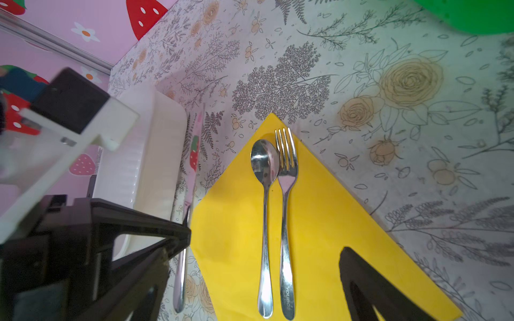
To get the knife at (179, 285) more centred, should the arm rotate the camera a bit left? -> yes
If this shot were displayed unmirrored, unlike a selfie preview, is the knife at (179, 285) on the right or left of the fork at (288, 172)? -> left
